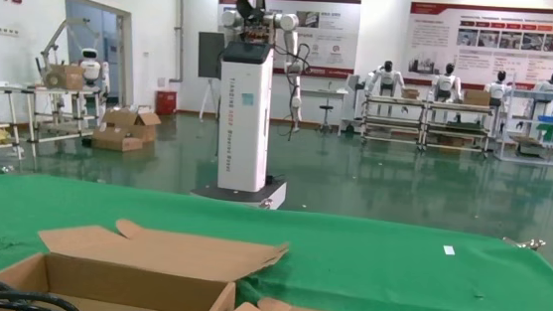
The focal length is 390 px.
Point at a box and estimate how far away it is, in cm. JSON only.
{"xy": [476, 98], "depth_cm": 561.3}
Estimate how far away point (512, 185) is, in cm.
431.7
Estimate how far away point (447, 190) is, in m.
3.932
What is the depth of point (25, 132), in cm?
455.0
